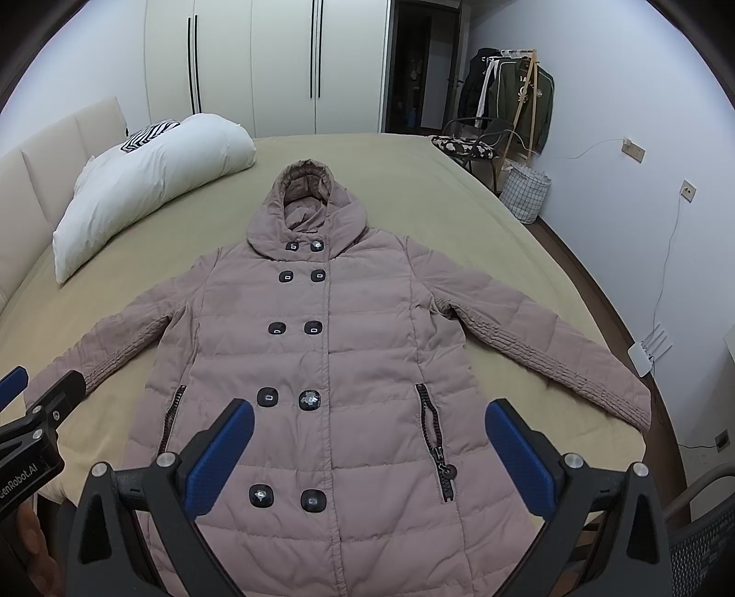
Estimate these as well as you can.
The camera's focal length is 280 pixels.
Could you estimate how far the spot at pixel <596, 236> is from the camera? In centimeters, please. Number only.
135
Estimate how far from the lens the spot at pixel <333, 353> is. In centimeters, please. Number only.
35
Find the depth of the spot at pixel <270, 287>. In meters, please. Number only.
0.42
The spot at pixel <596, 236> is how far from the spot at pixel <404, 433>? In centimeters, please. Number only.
193
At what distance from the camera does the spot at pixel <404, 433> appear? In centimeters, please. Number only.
29
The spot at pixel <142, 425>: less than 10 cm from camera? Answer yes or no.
No
